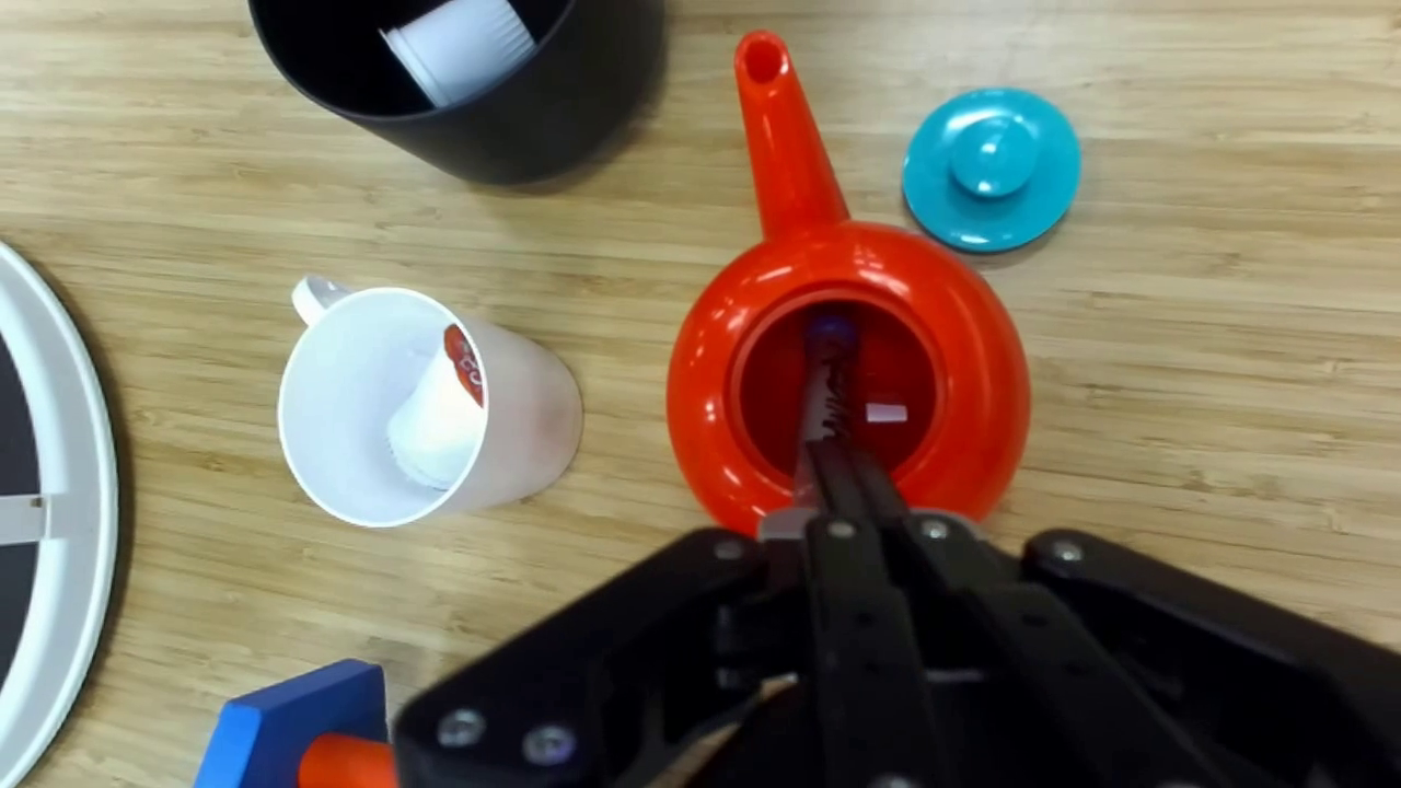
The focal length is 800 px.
> How far should the jaws open to grab the white mug? No need to be exact.
Looks like 7 cm.
> Could you figure out which of the marker and the white mug is farther away?
The white mug lies farther out.
> The length of the white mug is what? No need to be exact.
Best guess, 10 cm.
> How far is the white cup from where the picture was taken? No need to be exact.
27 cm.
